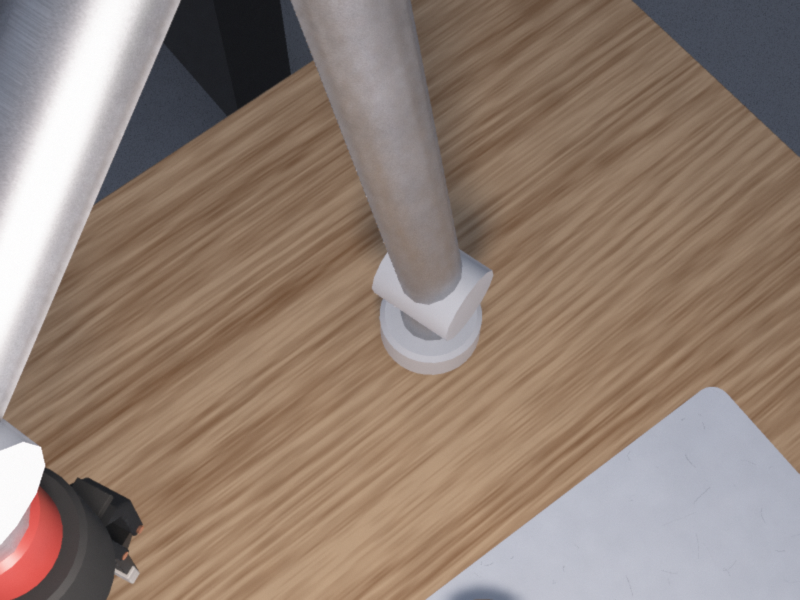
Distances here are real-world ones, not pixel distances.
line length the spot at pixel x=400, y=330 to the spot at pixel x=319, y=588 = 0.20 m
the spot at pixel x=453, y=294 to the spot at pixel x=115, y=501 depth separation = 0.28 m
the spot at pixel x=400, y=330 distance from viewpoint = 0.95 m
